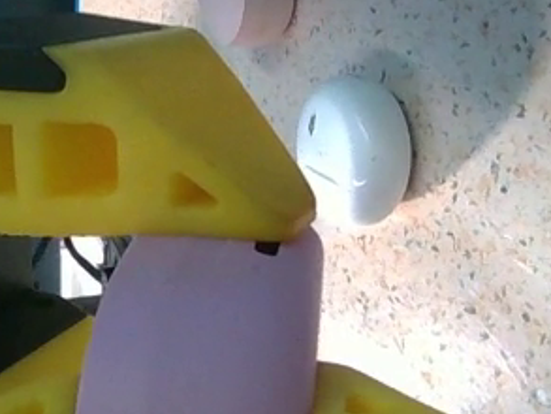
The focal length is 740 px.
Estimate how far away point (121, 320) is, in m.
0.080
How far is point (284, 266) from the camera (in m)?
0.088
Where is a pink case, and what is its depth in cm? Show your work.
Position in the image: (196, 386)
Edges: (77, 397), (309, 412)
Size in the image = √((309 - 77)² + (412 - 397)²) = 232 px
Physical size ≈ 2.5 cm
Distance from the camera = focal length × physical size / size in the image = 740 × 2.5 / 232 = 8.0 cm
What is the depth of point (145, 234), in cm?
9.4
